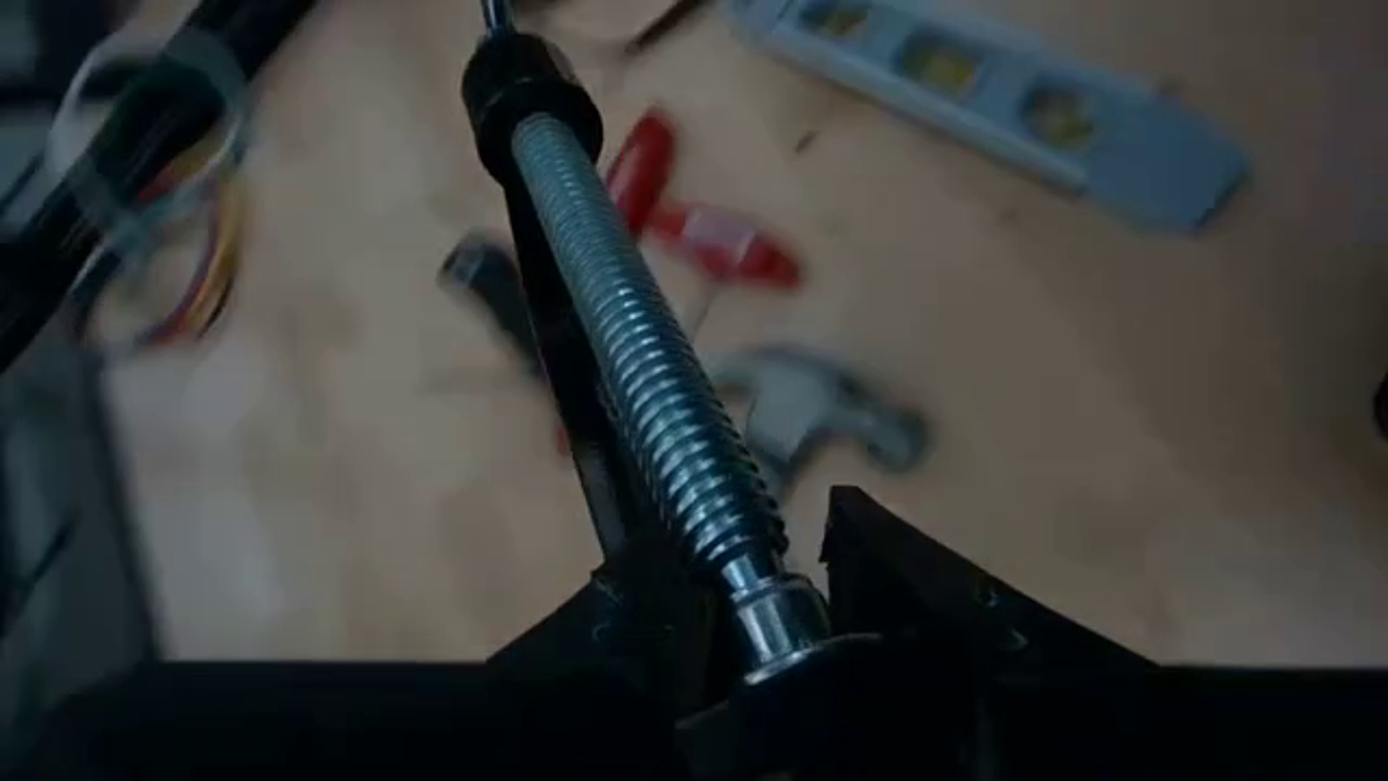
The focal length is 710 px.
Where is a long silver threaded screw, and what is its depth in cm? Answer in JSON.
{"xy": [721, 513], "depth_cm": 9.4}
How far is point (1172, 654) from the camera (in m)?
0.233
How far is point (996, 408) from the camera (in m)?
0.270
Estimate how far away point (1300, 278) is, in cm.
23.4
